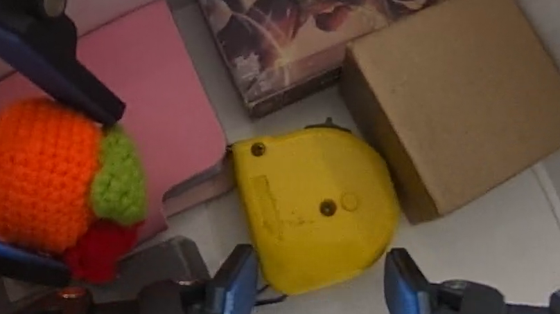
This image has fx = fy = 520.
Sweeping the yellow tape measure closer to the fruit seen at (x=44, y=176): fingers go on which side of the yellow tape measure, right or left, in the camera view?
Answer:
right
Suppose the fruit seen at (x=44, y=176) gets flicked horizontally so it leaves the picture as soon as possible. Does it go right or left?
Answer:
left
